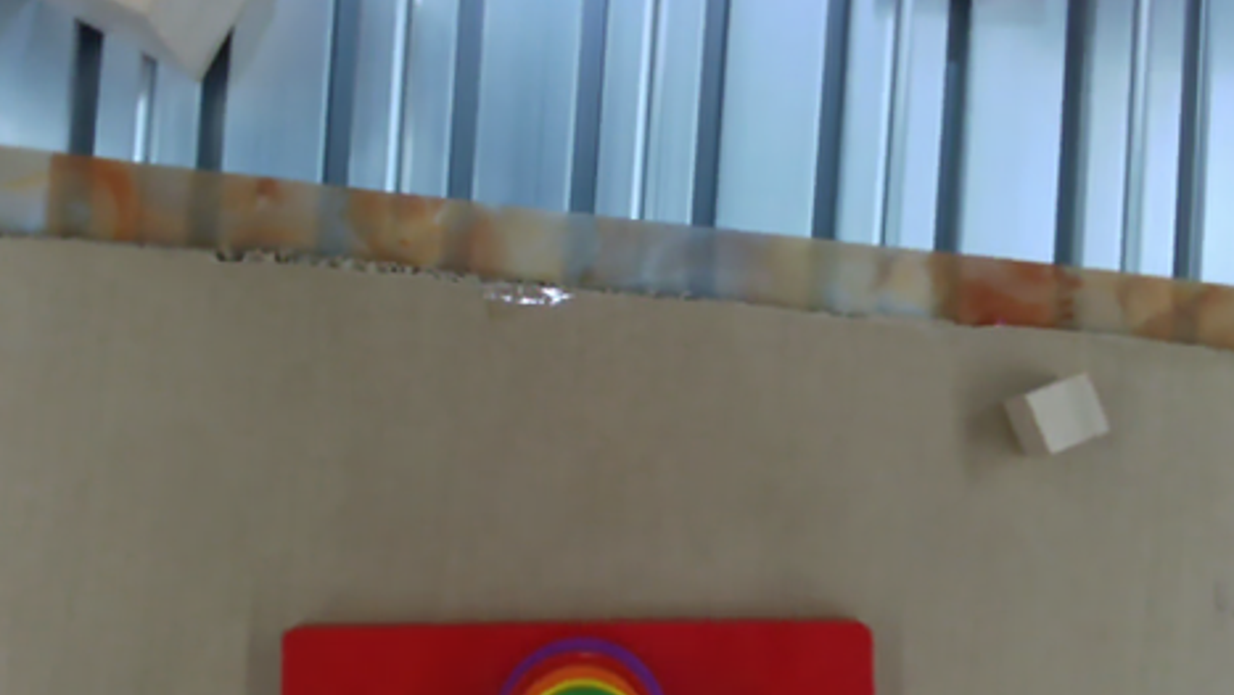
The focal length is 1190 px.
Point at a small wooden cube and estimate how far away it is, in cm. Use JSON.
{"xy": [1058, 418], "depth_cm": 36.2}
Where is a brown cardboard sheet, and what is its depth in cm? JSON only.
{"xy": [101, 458], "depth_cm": 36.8}
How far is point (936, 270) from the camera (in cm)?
38.8
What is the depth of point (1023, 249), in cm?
39.0
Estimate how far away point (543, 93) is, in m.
0.385
